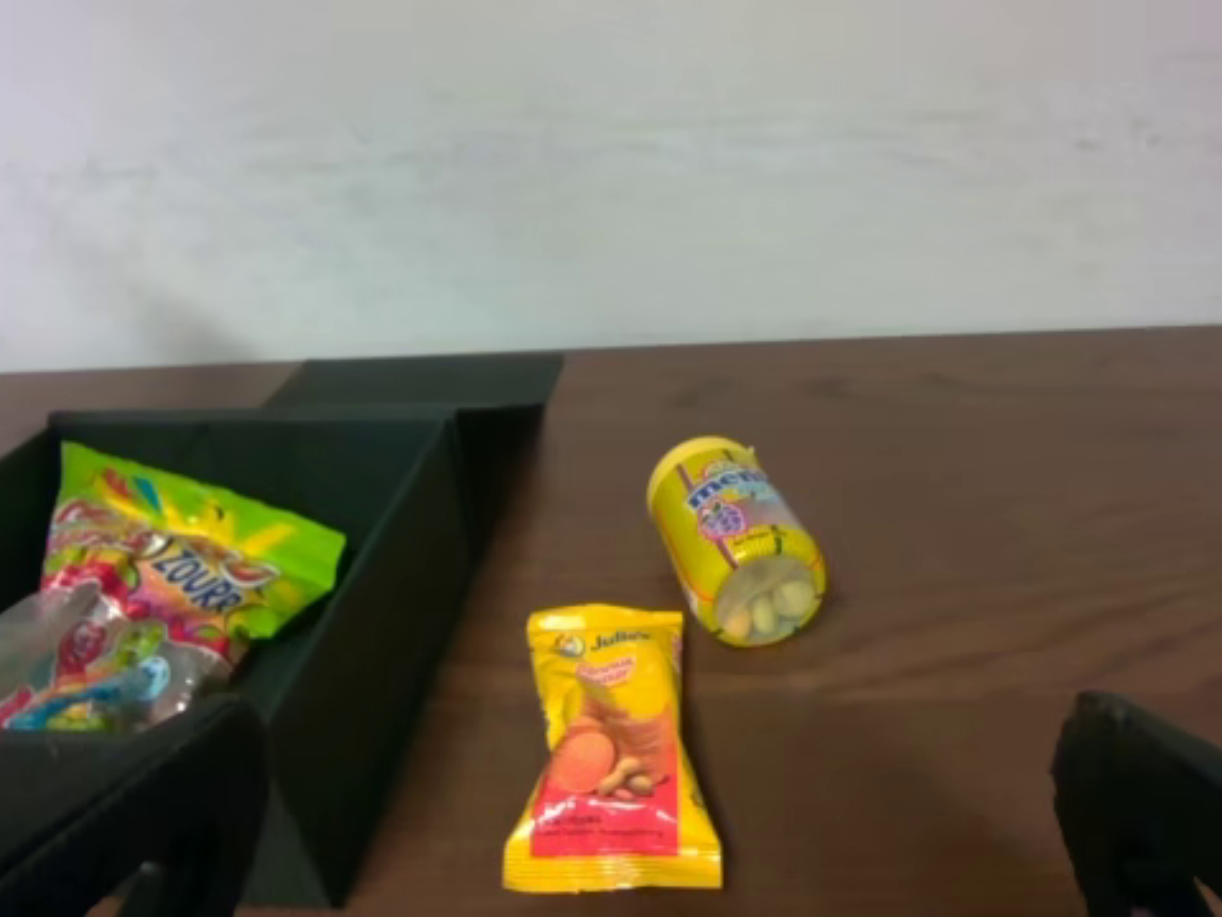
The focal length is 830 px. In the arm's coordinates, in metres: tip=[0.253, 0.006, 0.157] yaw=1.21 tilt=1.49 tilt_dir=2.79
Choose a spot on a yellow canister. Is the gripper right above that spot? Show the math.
Yellow canister: at (744, 551)
Going straight down, the gripper lands: below the image
Error right in the image: about 0.025 m
Error up in the image: about 0.189 m
Image right, in the arm's axes = (cos(yaw), sin(yaw)) = (cos(1.21), sin(1.21)) = (0.353, 0.936)
Image up, in the arm's axes = (-sin(yaw), cos(yaw)) = (-0.936, 0.353)
Move = error right * image right + error up * image up = 0.025 * (0.353, 0.936) + 0.189 * (-0.936, 0.353) = (-0.168, 0.090) m
Target = tip + move = (0.253, 0.006) + (-0.168, 0.090) = (0.085, 0.096) m
Distance to move = sqrt((-0.168)^2 + 0.090^2) = 0.191 m
Lined up (within 0.02 m)? 0.191 >= 0.02, so no
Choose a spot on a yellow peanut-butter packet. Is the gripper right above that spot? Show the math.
Yellow peanut-butter packet: at (614, 831)
Going straight down, the gripper lands: below the image
Error right in the image: about -0.023 m
Error up in the image: about 0.096 m
Image right, in the arm's axes = (cos(yaw), sin(yaw)) = (cos(1.21), sin(1.21)) = (0.353, 0.936)
Image up, in the arm's axes = (-sin(yaw), cos(yaw)) = (-0.936, 0.353)
Move = error right * image right + error up * image up = -0.023 * (0.353, 0.936) + 0.096 * (-0.936, 0.353) = (-0.098, 0.012) m
Target = tip + move = (0.253, 0.006) + (-0.098, 0.012) = (0.155, 0.018) m
Distance to move = sqrt((-0.098)^2 + 0.012^2) = 0.099 m
Lined up (within 0.02 m)? 0.099 >= 0.02, so no
